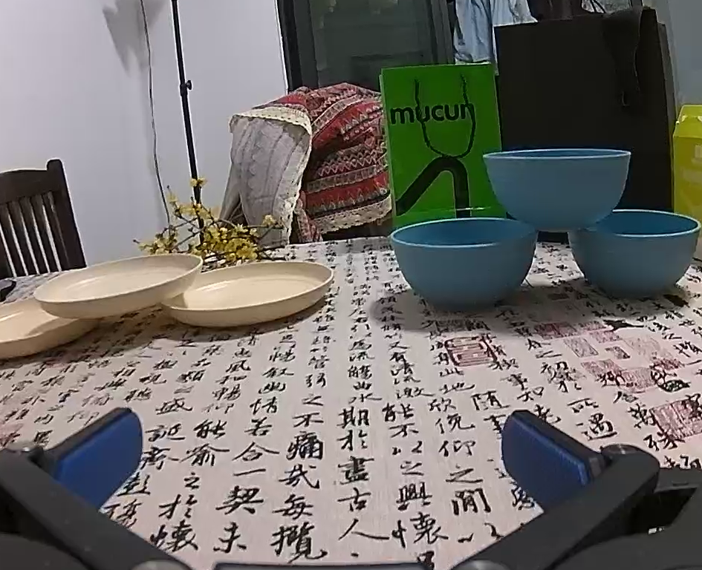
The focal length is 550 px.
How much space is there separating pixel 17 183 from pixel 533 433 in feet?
4.575

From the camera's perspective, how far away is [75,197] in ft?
4.997

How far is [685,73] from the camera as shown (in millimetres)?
2190

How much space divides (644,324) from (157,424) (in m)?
0.408

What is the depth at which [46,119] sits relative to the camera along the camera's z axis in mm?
1364

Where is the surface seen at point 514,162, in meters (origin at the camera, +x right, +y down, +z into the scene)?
(0.146, -0.108, 0.468)

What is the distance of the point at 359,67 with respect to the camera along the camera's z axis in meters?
2.234

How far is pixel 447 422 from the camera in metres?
0.332

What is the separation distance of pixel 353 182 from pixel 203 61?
3.679 feet

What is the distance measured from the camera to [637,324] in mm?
442

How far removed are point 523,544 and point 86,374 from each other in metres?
0.473

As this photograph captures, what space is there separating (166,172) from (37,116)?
78.5cm

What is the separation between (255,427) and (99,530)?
295 mm

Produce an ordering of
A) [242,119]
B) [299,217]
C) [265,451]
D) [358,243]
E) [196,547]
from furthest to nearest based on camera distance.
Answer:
1. [242,119]
2. [299,217]
3. [358,243]
4. [265,451]
5. [196,547]

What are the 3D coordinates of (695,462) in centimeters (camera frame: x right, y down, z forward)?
(18.8, 9.6, 24.7)

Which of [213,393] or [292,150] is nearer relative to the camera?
[213,393]

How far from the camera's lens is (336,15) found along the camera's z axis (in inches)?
85.44

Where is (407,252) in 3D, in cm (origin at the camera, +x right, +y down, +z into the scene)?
(5.3, -3.0, 51.4)

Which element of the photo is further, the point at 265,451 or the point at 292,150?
the point at 292,150

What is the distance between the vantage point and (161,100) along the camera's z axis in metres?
2.008

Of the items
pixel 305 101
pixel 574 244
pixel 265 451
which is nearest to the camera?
pixel 265 451

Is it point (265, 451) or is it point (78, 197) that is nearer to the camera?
point (265, 451)

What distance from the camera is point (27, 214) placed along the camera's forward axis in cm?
121.3
